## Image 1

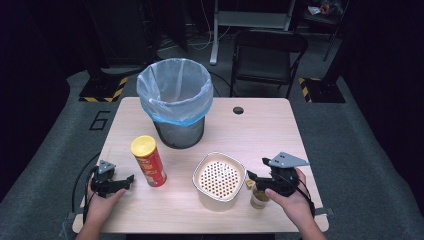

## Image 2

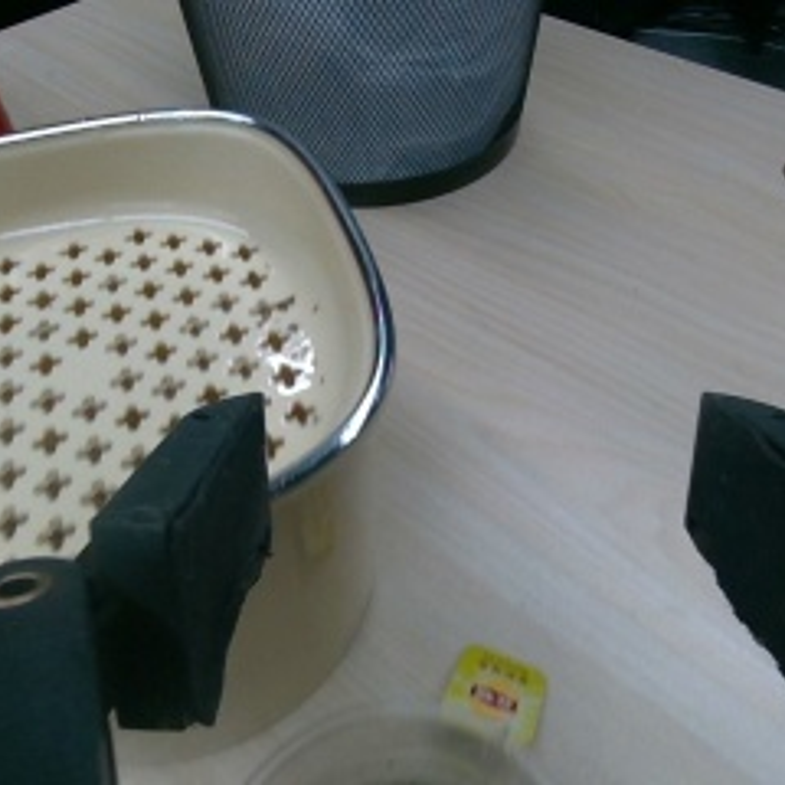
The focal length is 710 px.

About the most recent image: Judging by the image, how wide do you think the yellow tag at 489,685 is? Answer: about 29 millimeters
